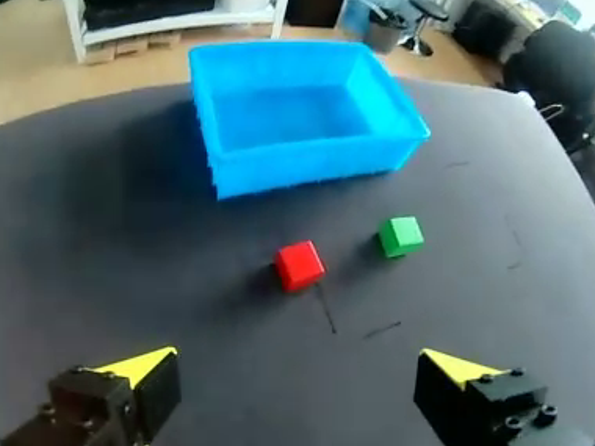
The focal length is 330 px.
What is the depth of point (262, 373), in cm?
24.6
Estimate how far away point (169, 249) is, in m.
0.276
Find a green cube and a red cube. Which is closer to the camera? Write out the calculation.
Green cube: at (401, 235), depth ≈ 30.3 cm
Red cube: at (298, 265), depth ≈ 26.5 cm
Depths: 26.5 < 30.3
Closer to the camera: red cube
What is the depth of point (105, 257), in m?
0.257
